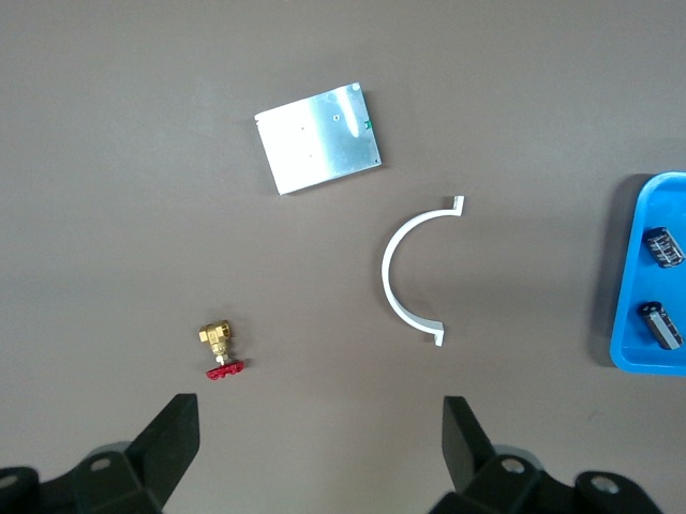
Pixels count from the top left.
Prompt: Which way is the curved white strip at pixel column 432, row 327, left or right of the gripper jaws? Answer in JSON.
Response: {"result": "right"}

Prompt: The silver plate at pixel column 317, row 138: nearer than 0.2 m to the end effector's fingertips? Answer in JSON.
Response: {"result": false}

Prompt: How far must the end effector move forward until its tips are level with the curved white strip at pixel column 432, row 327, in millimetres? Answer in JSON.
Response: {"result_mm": 385}

